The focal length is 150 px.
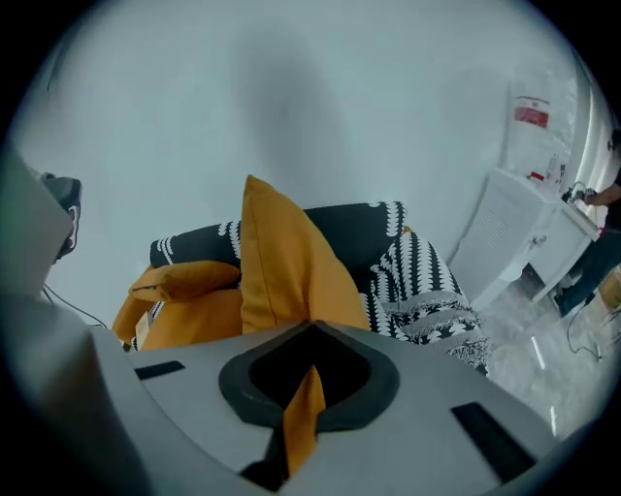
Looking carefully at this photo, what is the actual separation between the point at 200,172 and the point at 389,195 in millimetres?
773

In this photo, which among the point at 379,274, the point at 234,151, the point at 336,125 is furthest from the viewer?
the point at 379,274

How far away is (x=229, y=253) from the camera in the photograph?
64.3 cm

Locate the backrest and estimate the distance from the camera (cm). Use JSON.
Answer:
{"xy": [354, 232], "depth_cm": 55.5}

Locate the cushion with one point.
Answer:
(286, 261)

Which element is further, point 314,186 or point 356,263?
point 356,263

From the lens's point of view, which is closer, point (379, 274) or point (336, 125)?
point (336, 125)

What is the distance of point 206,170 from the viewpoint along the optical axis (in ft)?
1.549

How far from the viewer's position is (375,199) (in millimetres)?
532

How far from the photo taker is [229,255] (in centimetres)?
64.8

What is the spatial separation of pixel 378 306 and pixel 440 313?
23.2 cm

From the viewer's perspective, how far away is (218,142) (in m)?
0.408

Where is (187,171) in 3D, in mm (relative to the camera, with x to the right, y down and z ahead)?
(-535, -333, 469)

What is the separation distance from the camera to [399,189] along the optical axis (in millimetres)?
496

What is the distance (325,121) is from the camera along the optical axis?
37.1cm

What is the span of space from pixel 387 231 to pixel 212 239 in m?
0.777

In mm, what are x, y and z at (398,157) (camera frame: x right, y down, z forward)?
(299, -324, 420)

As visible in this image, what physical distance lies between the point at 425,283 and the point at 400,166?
1.337 feet

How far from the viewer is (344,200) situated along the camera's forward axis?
54.5cm
